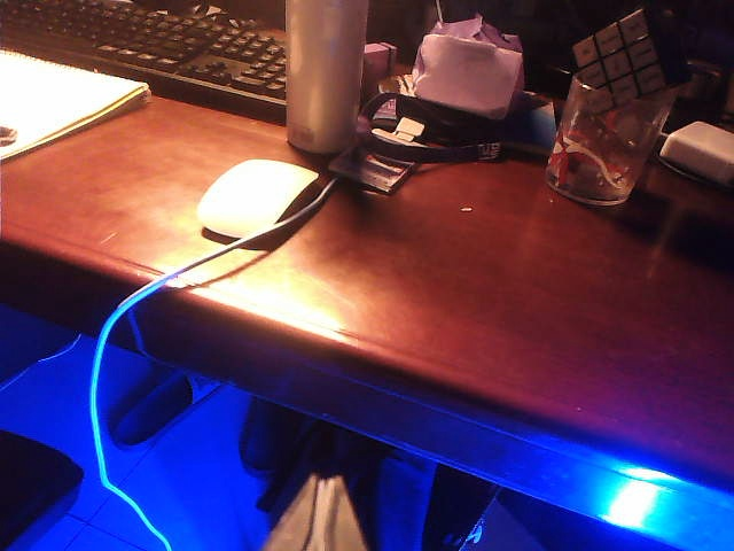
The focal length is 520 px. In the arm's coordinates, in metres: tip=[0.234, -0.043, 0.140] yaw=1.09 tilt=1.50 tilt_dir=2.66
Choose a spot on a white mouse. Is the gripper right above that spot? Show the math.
White mouse: pixel (250, 195)
Spot straight below the gripper: below the picture
Offset right in the picture: about -0.079 m
Offset up in the picture: about 0.280 m
Picture right, in the arm's axes = (cos(yaw), sin(yaw)) = (cos(1.09), sin(1.09)) = (0.462, 0.887)
Picture up, in the arm's axes = (-sin(yaw), cos(yaw)) = (-0.887, 0.462)
Move = offset right * picture right + offset up * picture up = -0.079 * (0.462, 0.887) + 0.280 * (-0.887, 0.462) = (-0.285, 0.059) m
New position = tip + move = (0.234, -0.043) + (-0.285, 0.059) = (-0.051, 0.016) m
Distance to move = sqrt((-0.285)^2 + 0.059^2) = 0.291 m
Lined up (within 0.02 m)? 0.291 >= 0.02, so no
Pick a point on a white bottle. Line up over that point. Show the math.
White bottle: pixel (325, 29)
Spot straight below the gripper: below the picture
Offset right in the picture: about -0.037 m
Offset up in the picture: about 0.389 m
Picture right, in the arm's axes = (cos(yaw), sin(yaw)) = (cos(1.09), sin(1.09)) = (0.462, 0.887)
Picture up, in the arm's axes = (-sin(yaw), cos(yaw)) = (-0.887, 0.462)
Move = offset right * picture right + offset up * picture up = -0.037 * (0.462, 0.887) + 0.389 * (-0.887, 0.462) = (-0.362, 0.147) m
New position = tip + move = (0.234, -0.043) + (-0.362, 0.147) = (-0.128, 0.104) m
Distance to move = sqrt((-0.362)^2 + 0.147^2) = 0.391 m
Lined up to begin with (within 0.02 m)? 0.391 >= 0.02, so no
